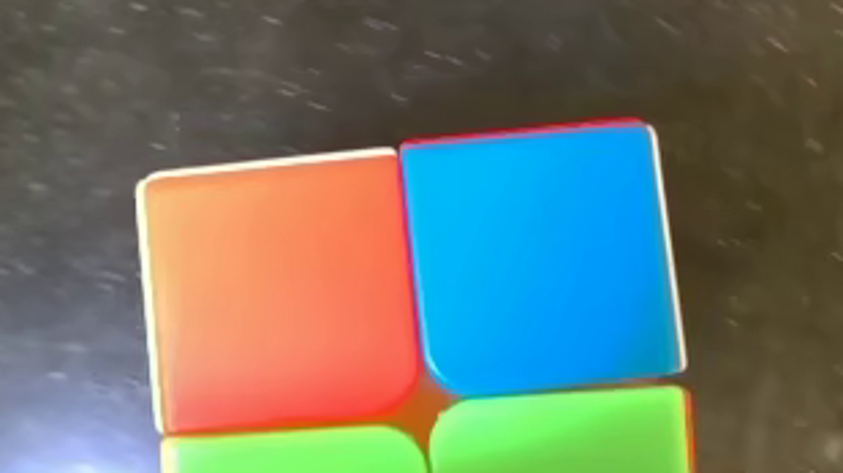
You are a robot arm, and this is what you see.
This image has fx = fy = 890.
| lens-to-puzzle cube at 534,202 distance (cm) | 8.4 |
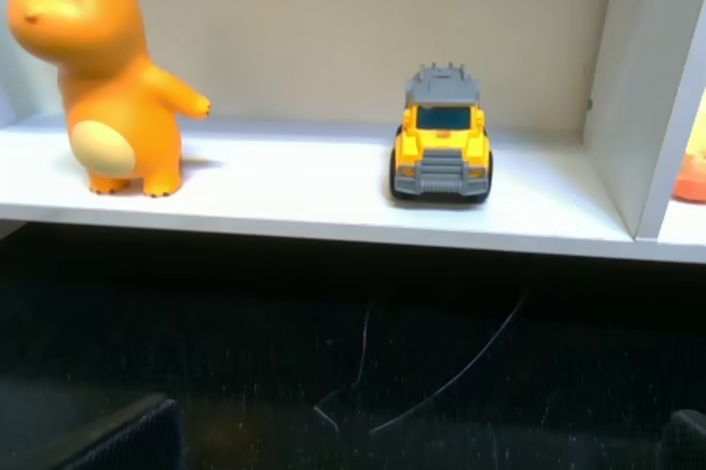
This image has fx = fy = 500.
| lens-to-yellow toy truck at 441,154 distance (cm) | 29.0 |
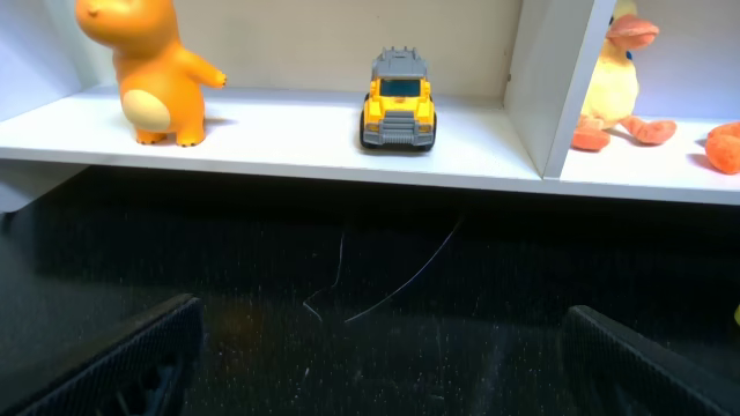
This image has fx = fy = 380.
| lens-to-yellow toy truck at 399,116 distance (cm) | 29.0 |
